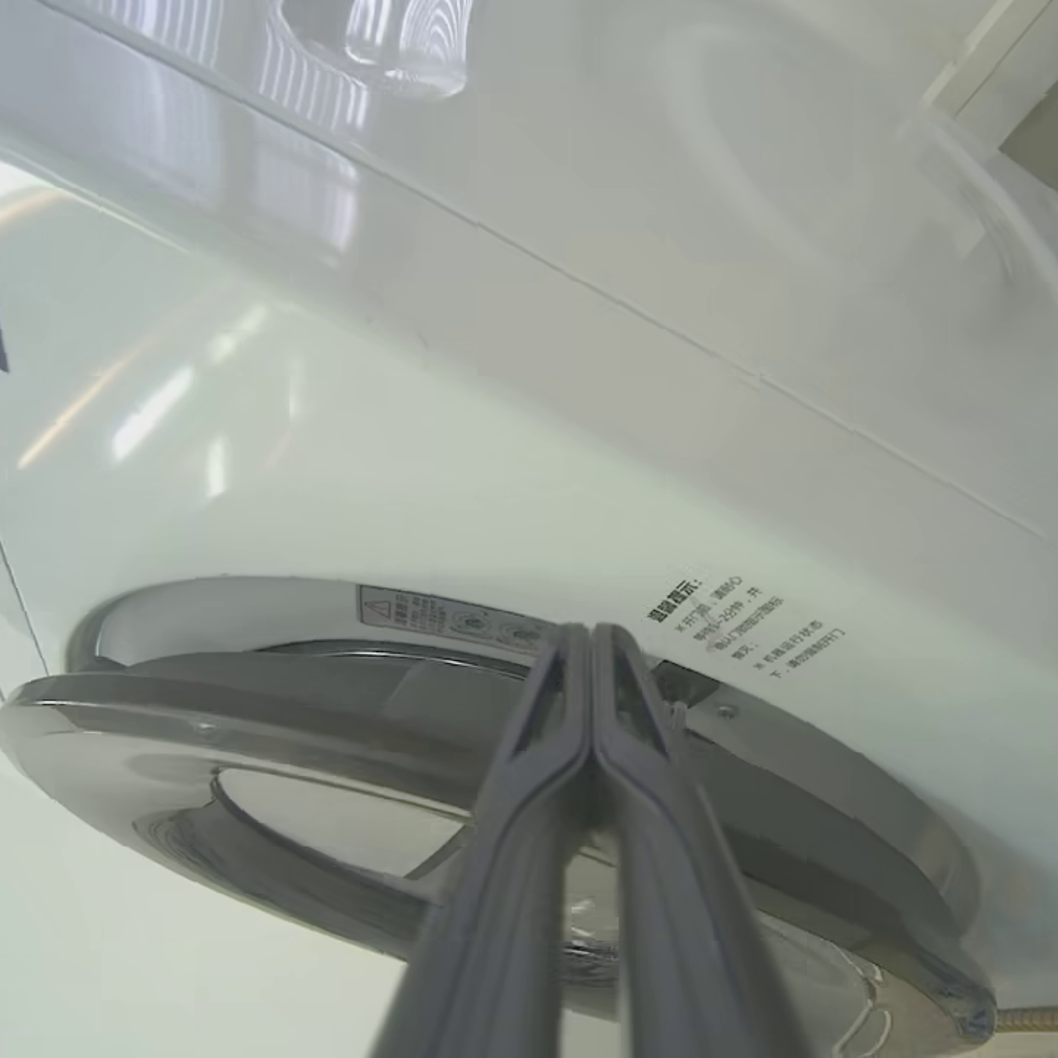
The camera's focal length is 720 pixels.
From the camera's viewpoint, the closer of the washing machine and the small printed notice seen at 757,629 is the washing machine.
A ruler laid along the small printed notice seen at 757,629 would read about 4 centimetres.
